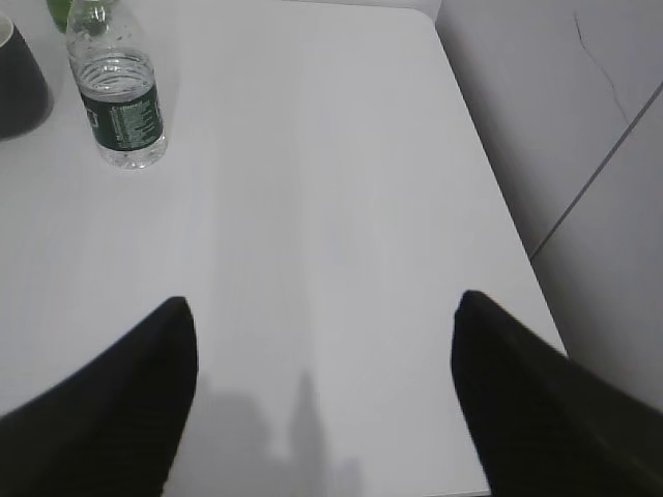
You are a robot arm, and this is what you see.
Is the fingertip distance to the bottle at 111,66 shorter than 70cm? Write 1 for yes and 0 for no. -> 1
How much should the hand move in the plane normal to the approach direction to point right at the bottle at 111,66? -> 15.1cm to the left and 2.7cm up
